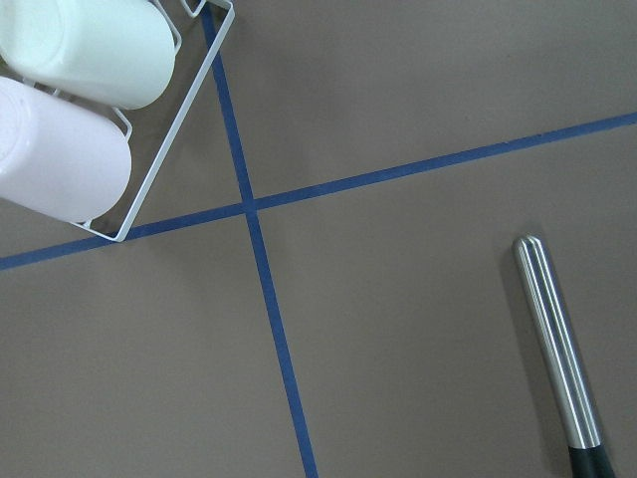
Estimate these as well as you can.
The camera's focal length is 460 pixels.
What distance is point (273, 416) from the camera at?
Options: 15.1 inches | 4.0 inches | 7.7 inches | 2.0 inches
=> 15.1 inches
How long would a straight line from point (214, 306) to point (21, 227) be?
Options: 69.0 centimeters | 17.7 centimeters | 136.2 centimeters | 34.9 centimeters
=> 17.7 centimeters
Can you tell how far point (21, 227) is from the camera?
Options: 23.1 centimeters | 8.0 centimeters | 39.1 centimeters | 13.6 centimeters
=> 39.1 centimeters
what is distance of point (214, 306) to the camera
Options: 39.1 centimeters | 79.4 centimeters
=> 39.1 centimeters
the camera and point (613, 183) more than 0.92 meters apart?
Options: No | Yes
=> No
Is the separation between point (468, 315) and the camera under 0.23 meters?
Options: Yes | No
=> No
